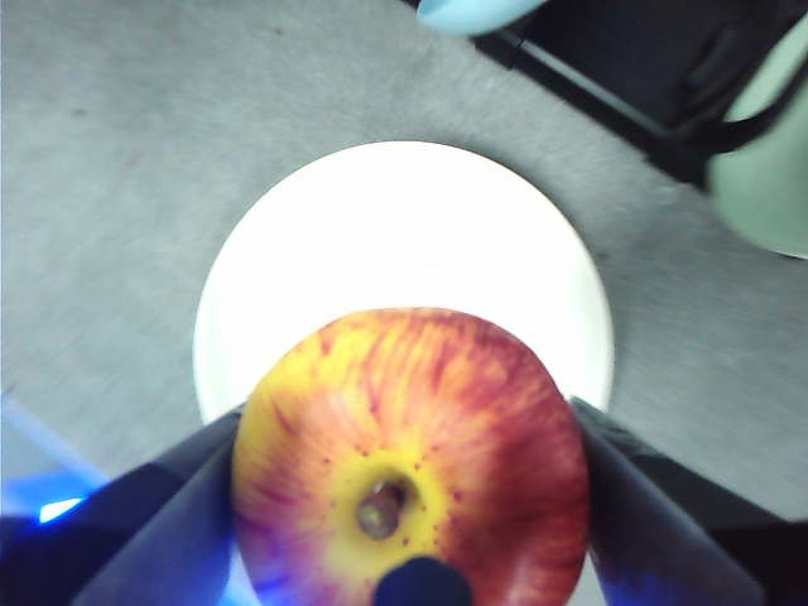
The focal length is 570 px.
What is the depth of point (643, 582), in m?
0.095
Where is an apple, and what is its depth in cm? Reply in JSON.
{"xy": [410, 434], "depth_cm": 8.9}
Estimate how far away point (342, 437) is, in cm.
8.9
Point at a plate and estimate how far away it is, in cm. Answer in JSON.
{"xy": [392, 224], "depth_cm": 30.4}
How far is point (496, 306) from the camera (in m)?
0.299
